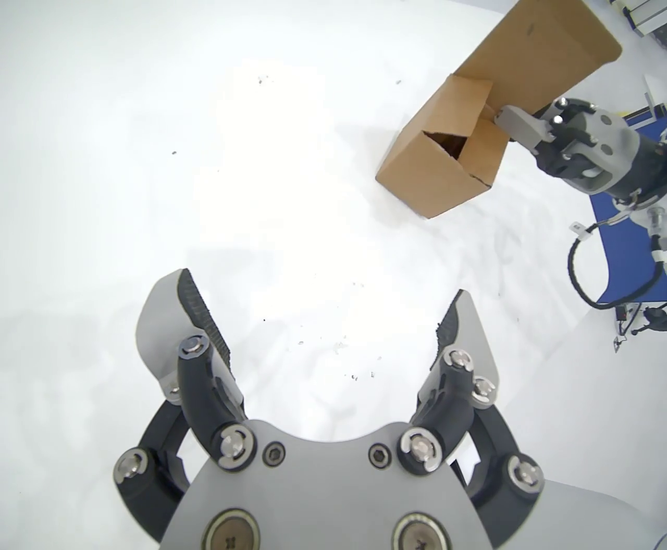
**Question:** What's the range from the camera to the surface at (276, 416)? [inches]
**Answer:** About 8.3 in.

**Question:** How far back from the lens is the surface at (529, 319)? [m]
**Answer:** It's about 0.363 m away.

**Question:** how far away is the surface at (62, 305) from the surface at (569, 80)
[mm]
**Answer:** Around 412 mm, point to point.

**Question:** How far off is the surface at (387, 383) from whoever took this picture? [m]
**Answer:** The depth is 0.256 m.

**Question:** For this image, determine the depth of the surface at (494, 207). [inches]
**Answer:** Depth: 13.9 in.

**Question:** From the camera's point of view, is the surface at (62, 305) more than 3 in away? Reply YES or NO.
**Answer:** YES

